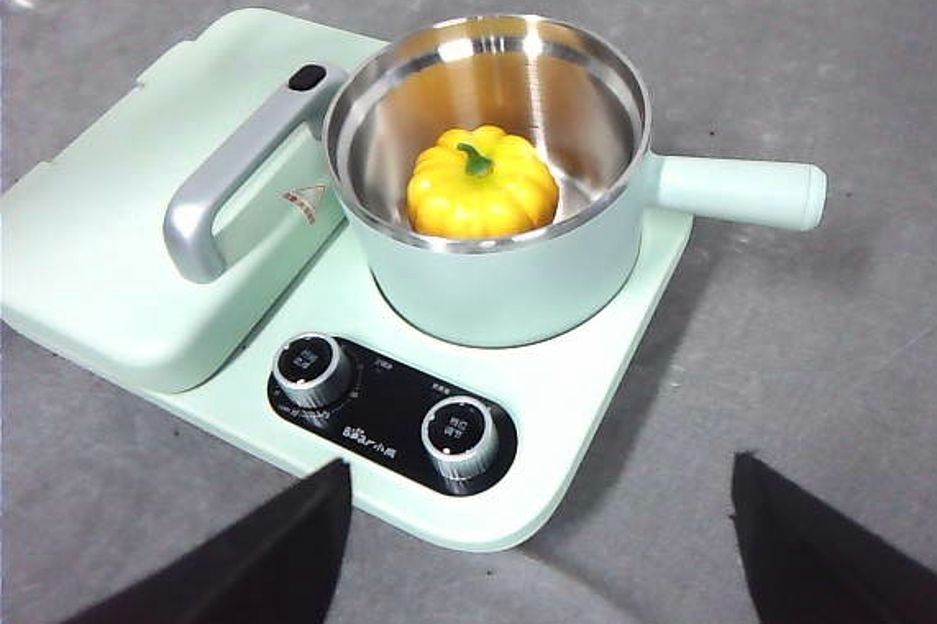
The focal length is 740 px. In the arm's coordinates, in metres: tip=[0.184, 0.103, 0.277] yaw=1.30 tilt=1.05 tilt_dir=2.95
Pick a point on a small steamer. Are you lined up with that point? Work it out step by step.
Small steamer: pixel (491, 271)
Going straight down, the gripper lands: below the image
Offset right in the image ~ -0.038 m
Offset up in the image ~ 0.159 m
Image right, in the arm's axes = (cos(yaw), sin(yaw)) = (cos(1.30), sin(1.30)) = (0.267, 0.964)
Image up, in the arm's axes = (-sin(yaw), cos(yaw)) = (-0.964, 0.267)
Move = offset right * image right + offset up * image up = -0.038 * (0.267, 0.964) + 0.159 * (-0.964, 0.267) = (-0.163, 0.006) m
Target = tip + move = (0.184, 0.103) + (-0.163, 0.006) = (0.021, 0.109) m
Length of the move = sqrt((-0.163)**2 + 0.006**2) = 0.163 m
Lined up (within 0.02 m)? 0.163 >= 0.02, so no
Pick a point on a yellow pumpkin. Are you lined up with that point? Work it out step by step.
Yellow pumpkin: pixel (481, 183)
Going straight down, the gripper lands: below the image
Offset right in the image ~ -0.049 m
Offset up in the image ~ 0.228 m
Image right, in the arm's axes = (cos(yaw), sin(yaw)) = (cos(1.30), sin(1.30)) = (0.267, 0.964)
Image up, in the arm's axes = (-sin(yaw), cos(yaw)) = (-0.964, 0.267)
Move = offset right * image right + offset up * image up = -0.049 * (0.267, 0.964) + 0.228 * (-0.964, 0.267) = (-0.233, 0.014) m
Target = tip + move = (0.184, 0.103) + (-0.233, 0.014) = (-0.049, 0.117) m
Length of the move = sqrt((-0.233)**2 + 0.014**2) = 0.233 m
Lined up (within 0.02 m)? 0.233 >= 0.02, so no
